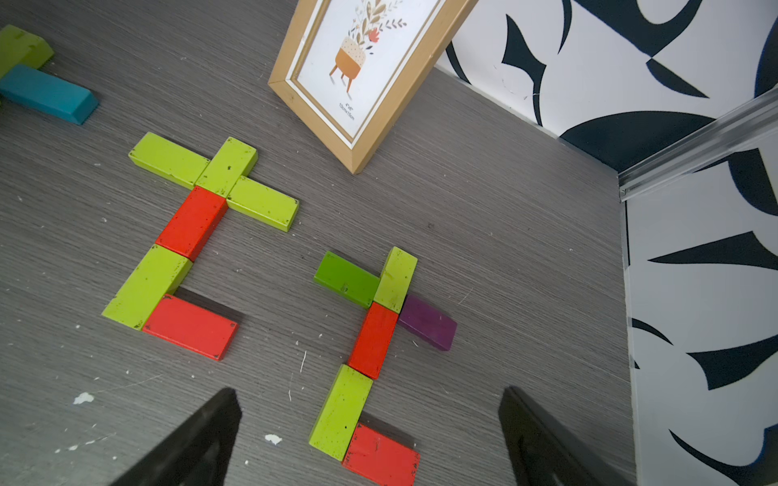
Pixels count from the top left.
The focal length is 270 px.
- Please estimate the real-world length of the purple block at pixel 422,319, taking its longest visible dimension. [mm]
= 59
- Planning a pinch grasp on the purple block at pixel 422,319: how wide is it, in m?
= 0.031
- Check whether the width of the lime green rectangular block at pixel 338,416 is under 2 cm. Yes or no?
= no
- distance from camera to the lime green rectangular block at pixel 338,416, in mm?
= 221
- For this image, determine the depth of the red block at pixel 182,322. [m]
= 0.214
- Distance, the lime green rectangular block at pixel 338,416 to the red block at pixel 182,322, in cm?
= 14.2
